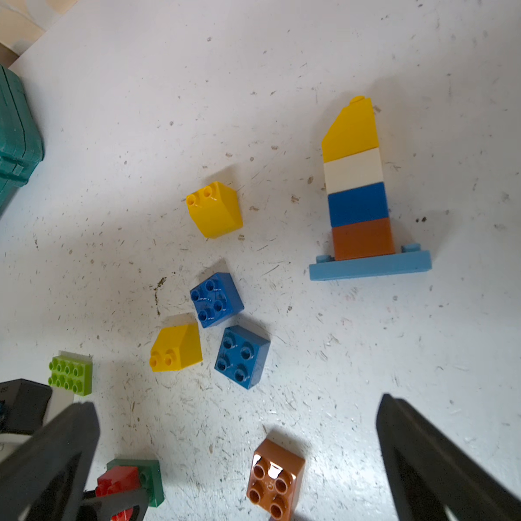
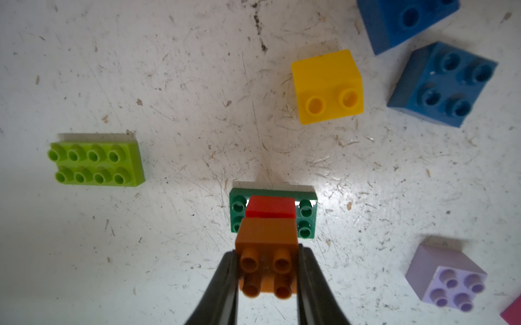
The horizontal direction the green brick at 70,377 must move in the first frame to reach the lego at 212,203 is right.
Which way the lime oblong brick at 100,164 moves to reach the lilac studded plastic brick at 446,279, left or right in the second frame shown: right.
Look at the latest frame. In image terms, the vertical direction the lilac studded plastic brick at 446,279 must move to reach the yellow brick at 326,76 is up.
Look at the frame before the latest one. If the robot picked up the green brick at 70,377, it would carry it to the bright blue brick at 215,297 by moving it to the right in the frame.
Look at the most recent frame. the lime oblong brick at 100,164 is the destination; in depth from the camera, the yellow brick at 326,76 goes farther
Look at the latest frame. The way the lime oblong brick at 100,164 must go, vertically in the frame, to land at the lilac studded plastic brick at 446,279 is down.
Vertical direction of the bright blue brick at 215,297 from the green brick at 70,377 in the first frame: up
